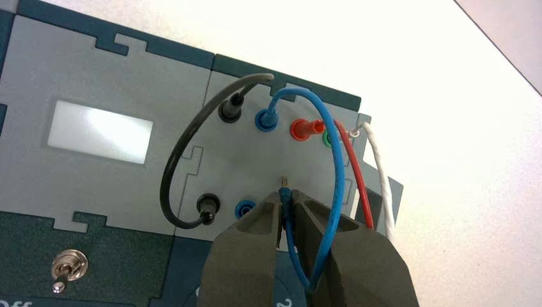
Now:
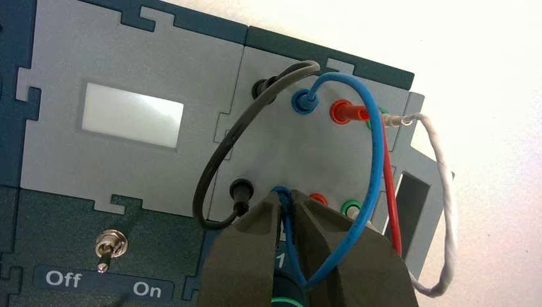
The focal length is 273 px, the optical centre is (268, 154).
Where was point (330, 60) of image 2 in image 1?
[288, 84]
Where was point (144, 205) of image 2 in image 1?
[108, 222]
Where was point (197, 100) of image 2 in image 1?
[166, 118]
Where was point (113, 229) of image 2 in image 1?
[73, 249]
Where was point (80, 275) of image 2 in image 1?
[29, 304]
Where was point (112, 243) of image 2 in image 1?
[70, 263]
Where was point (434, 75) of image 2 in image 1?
[383, 105]
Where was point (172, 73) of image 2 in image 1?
[143, 94]
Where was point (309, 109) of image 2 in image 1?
[271, 125]
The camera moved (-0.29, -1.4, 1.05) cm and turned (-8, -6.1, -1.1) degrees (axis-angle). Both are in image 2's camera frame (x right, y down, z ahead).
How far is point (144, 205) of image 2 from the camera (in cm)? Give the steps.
Match in image 1: (108, 222)
Lens distortion: small
With the camera's turn undone = (108, 222) rotated by (8, 6.1, 1.1) degrees = (147, 178)
Parallax in y = 178 - 205 = -27 px
Pixels from centre = 178 - 154 = 24 px
Depth = (focal length · move down - pixels from centre · move ahead) / parallax = (273 · (-1.4) - 24 · 1.05) / (-27) = (-382.2 - 25.2) / (-27) = -407.4 / (-27) = 15.1 cm
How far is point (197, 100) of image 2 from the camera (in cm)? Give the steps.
Match in image 1: (166, 118)
Lens distortion: small
With the camera's turn undone = (166, 118) rotated by (8, 6.1, 1.1) degrees = (197, 78)
Parallax in y = 78 - 100 = -22 px
Pixels from centre = 78 - 154 = -76 px
Depth = (focal length · move down - pixels from centre · move ahead) / parallax = (273 · (-1.4) - (-76) · 1.05) / (-22) = (-382.2 - (-79.8)) / (-22) = -302.4 / (-22) = 13.7 cm
